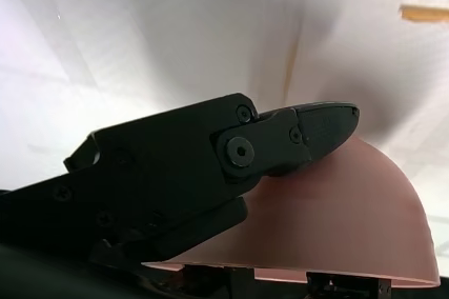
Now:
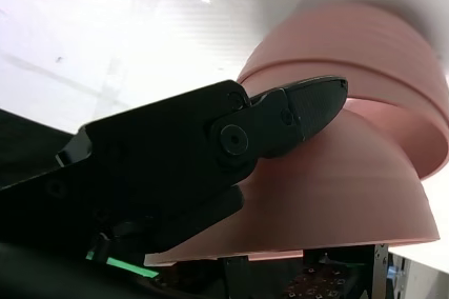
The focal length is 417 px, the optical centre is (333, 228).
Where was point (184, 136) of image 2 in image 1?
on the gripper
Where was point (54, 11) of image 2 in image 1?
hidden
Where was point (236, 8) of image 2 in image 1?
out of view
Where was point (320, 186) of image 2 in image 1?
moved
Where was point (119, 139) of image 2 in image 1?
on the gripper
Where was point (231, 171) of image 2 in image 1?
on the gripper
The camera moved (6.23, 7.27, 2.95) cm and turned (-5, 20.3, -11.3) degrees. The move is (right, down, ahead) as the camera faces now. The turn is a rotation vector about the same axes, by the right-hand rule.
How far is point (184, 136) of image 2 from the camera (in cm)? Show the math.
In image 1: it moves with the camera, so can't triangulate
Estimated depth ≈ 8.7 cm
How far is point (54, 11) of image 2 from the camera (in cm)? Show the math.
In image 1: hidden, so can't triangulate
Estimated depth ≈ 25.4 cm
